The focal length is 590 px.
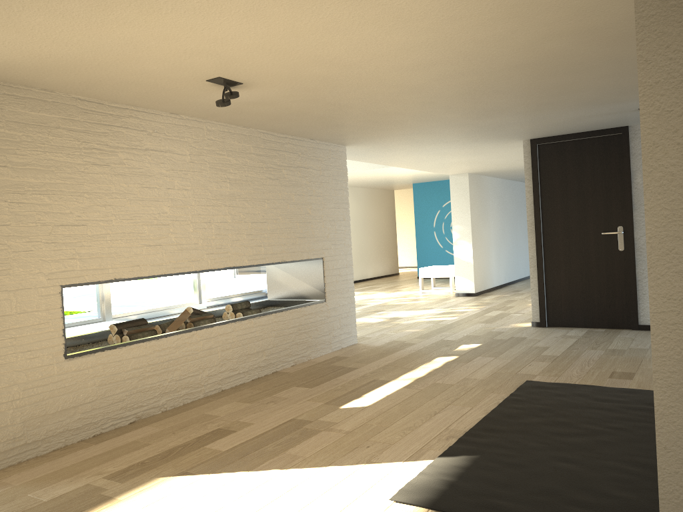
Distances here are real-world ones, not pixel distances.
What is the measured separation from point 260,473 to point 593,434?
1.63 m

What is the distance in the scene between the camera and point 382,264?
1461 cm

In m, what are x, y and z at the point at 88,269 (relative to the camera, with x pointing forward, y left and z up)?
(3.40, 1.46, -0.12)

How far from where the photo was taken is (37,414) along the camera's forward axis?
3107mm

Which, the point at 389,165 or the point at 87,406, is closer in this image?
the point at 87,406

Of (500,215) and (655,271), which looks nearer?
(655,271)

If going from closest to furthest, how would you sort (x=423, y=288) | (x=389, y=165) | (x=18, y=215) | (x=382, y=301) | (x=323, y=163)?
(x=18, y=215) < (x=323, y=163) < (x=389, y=165) < (x=382, y=301) < (x=423, y=288)

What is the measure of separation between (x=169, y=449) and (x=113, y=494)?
1.75 feet

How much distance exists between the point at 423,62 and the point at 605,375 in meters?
2.50

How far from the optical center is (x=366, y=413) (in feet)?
11.6

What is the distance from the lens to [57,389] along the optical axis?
127 inches

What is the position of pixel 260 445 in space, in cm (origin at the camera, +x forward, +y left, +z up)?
(307, 42, -102)

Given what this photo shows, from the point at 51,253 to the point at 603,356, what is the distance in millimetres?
3995

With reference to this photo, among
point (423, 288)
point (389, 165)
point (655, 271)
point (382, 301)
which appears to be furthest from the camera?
point (423, 288)

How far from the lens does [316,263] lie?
546 centimetres

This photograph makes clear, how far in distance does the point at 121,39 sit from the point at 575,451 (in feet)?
8.92

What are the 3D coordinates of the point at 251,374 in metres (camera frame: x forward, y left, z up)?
(4.53, 0.69, -0.97)

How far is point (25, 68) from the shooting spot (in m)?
2.83

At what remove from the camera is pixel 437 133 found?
17.8 feet

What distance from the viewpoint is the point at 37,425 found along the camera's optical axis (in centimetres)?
311

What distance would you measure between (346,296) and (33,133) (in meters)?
3.25

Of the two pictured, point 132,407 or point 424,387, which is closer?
point 132,407

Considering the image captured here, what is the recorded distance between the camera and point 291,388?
4.22 metres
